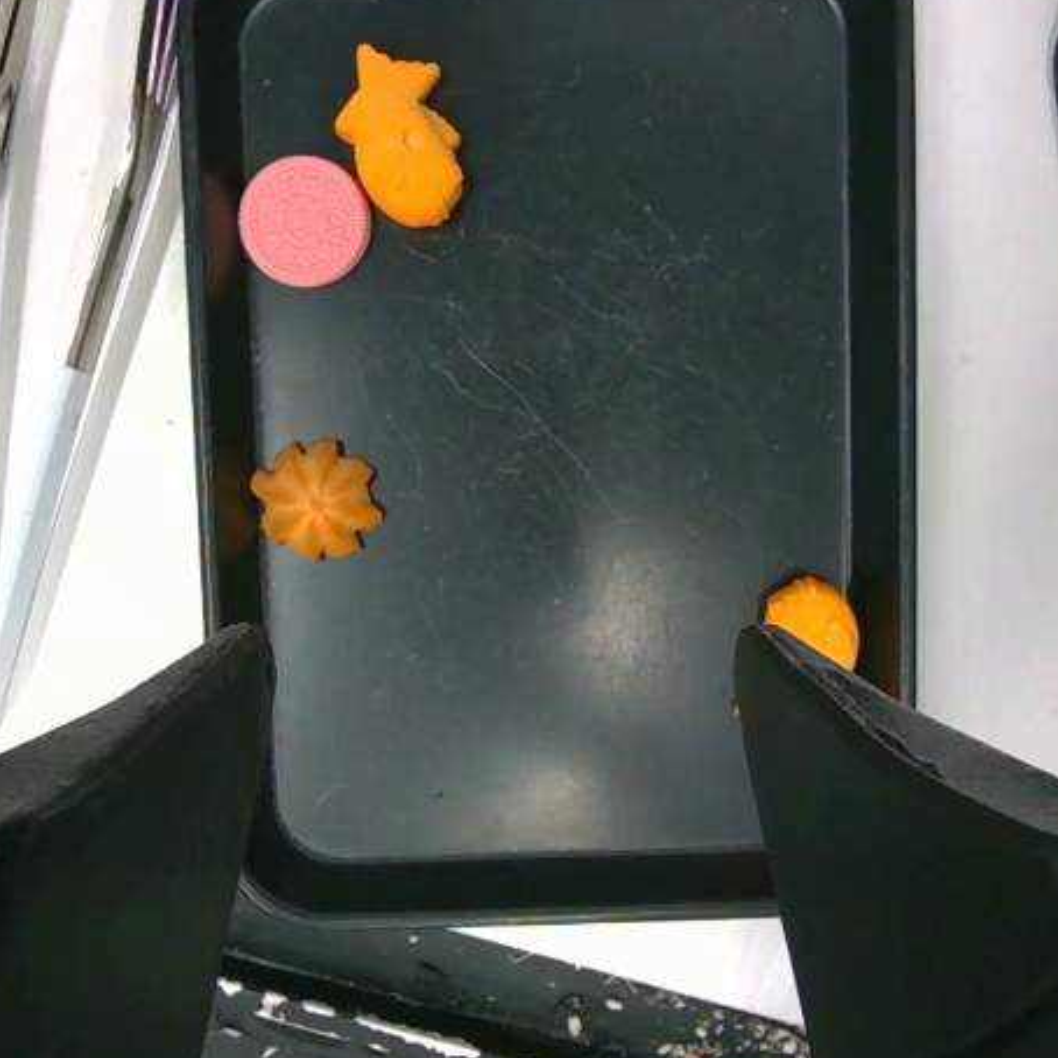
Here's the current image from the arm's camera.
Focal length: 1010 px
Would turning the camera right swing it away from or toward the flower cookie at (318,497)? Away from
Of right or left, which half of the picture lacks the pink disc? Right
